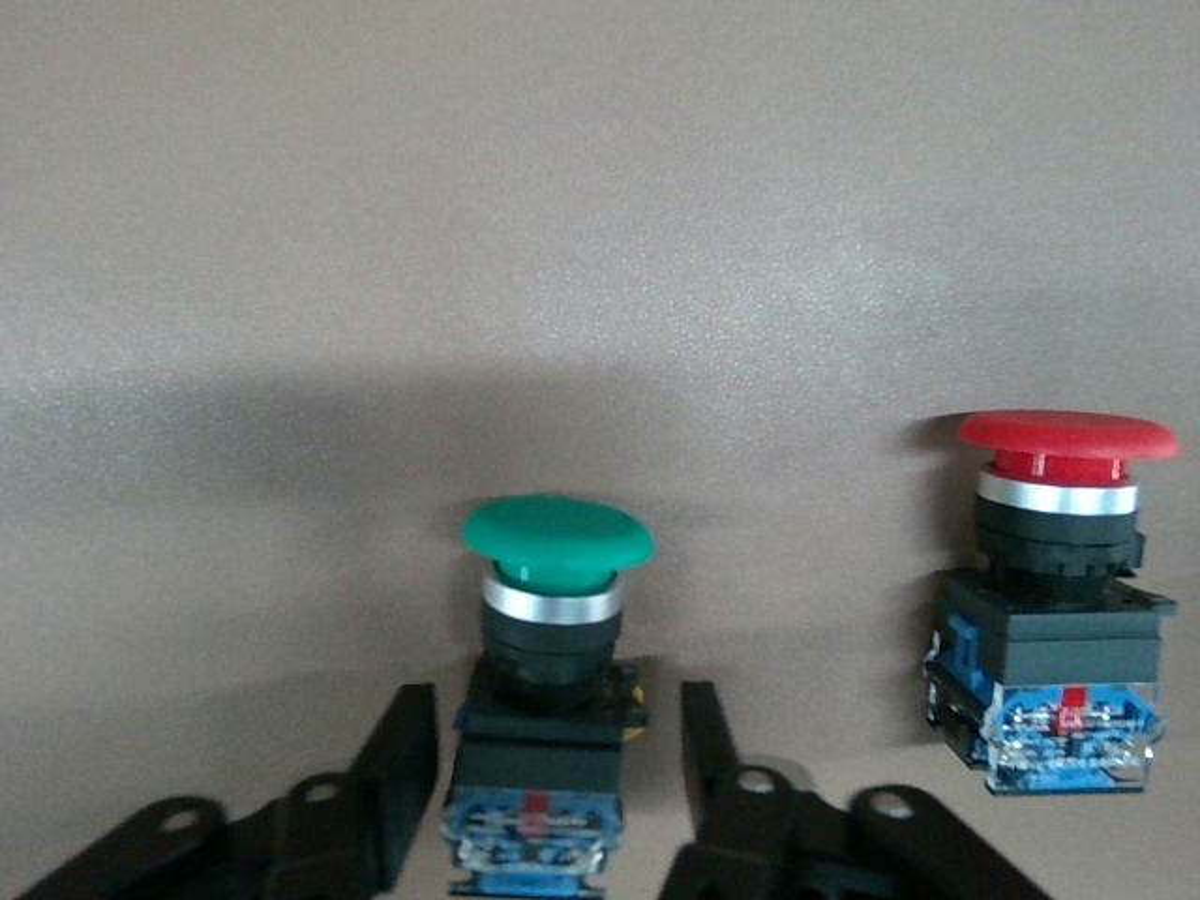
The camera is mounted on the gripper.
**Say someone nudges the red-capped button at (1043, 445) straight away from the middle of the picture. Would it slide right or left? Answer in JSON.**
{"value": "right"}

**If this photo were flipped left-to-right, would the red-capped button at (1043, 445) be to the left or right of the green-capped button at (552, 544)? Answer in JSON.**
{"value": "left"}

